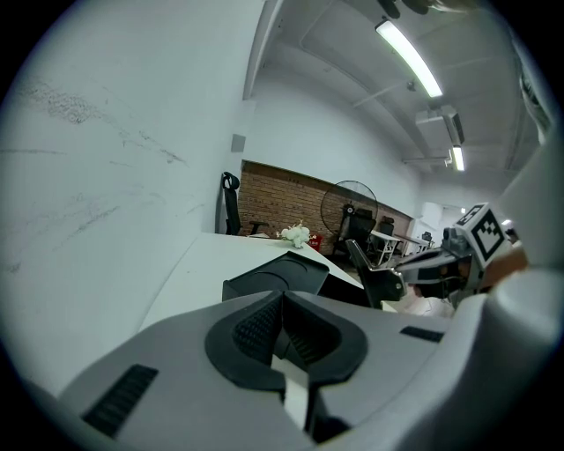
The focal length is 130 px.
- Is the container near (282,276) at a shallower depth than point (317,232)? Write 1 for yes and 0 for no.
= 1
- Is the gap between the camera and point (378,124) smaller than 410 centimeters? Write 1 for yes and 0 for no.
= 1
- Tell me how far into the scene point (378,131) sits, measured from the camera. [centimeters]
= 224.4
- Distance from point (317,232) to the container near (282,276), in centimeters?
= 229.2
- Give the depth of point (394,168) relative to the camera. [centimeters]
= 265.7
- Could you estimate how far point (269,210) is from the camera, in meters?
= 2.065
